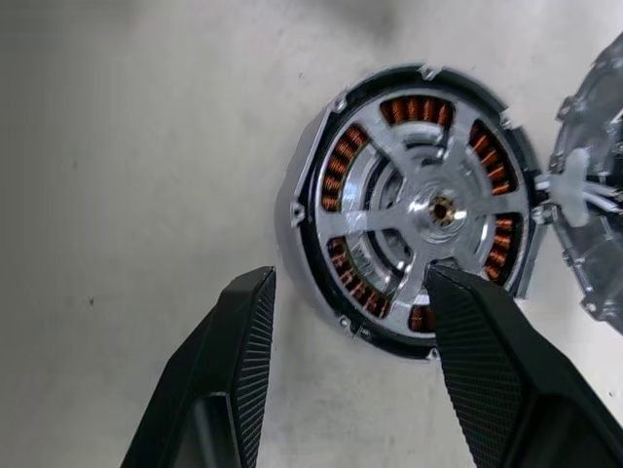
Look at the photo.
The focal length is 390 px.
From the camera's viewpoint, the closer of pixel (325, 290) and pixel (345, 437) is pixel (325, 290).
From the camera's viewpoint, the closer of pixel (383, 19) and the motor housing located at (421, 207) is the motor housing located at (421, 207).
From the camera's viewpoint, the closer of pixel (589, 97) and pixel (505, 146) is pixel (589, 97).
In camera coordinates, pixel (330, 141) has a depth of one hundred thirteen millimetres.
